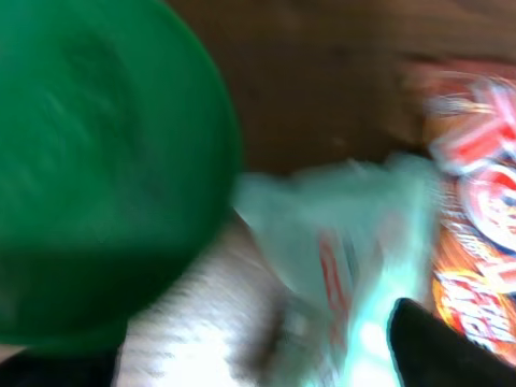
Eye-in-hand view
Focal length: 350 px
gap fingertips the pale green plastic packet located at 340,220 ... 1.8 in.
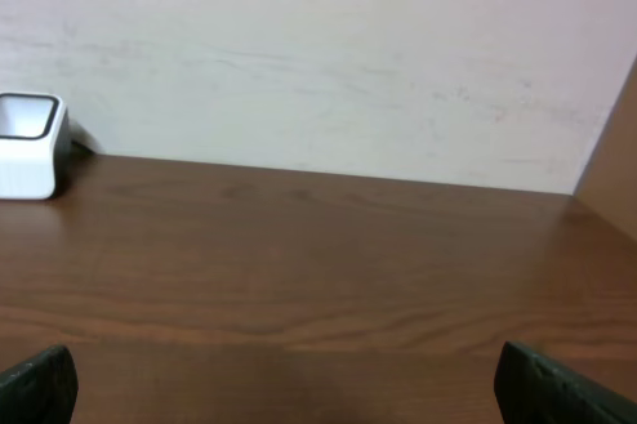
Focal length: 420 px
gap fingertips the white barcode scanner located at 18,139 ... 17.5 in.
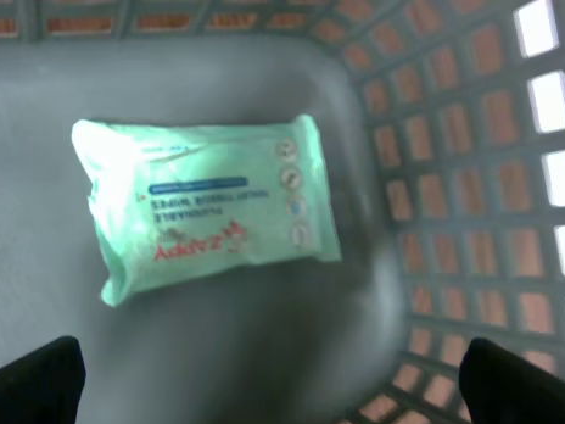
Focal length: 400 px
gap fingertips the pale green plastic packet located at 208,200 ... 4.1 in.
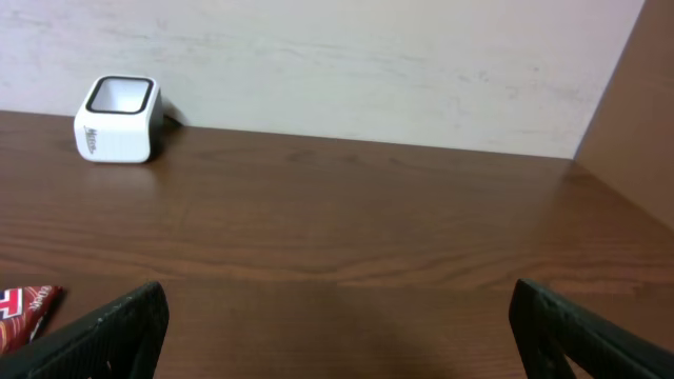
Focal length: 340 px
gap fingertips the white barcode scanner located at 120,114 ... 17.5 in.
